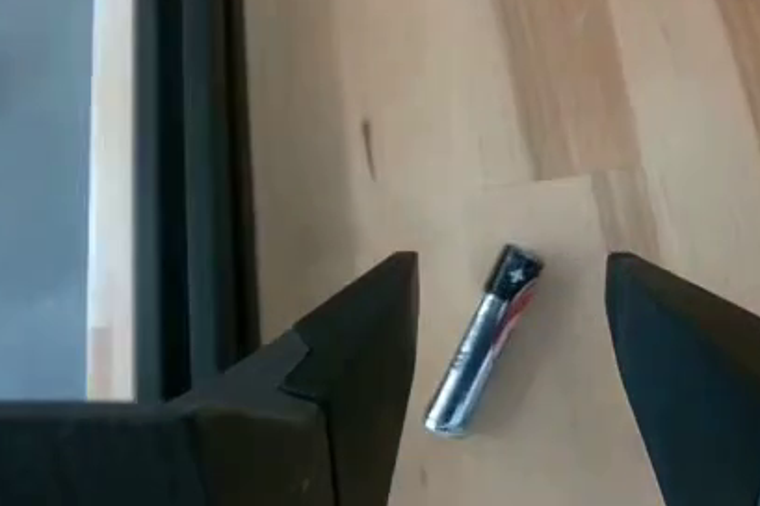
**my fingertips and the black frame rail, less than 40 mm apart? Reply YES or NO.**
NO

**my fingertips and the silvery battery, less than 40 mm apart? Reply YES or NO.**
YES

